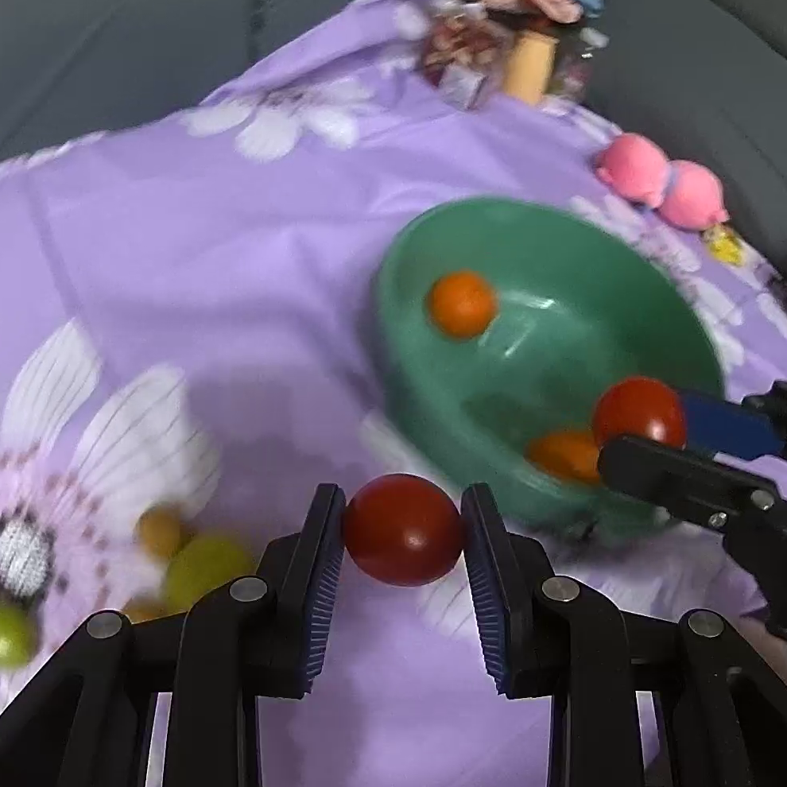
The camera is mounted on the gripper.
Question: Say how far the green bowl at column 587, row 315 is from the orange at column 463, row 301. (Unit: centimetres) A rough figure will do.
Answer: around 10 cm

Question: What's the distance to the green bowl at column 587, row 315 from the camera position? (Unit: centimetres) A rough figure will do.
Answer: around 33 cm

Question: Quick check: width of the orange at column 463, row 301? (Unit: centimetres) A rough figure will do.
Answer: around 4 cm

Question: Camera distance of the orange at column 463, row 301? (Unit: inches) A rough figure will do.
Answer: around 12 in

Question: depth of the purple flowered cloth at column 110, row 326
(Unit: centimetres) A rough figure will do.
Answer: around 25 cm

